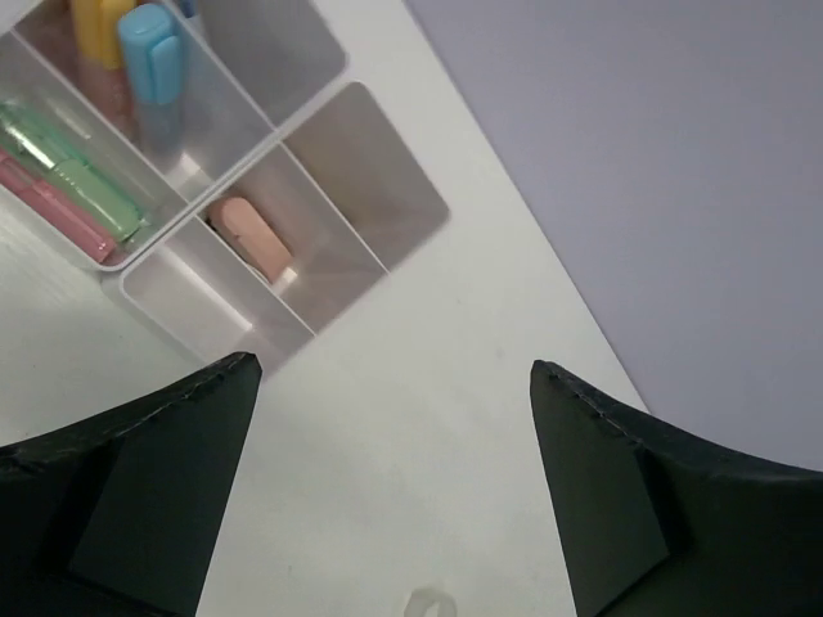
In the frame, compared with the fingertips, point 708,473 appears lower.
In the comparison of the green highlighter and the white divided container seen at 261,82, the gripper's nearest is the white divided container.
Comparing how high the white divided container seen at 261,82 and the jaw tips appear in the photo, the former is higher.
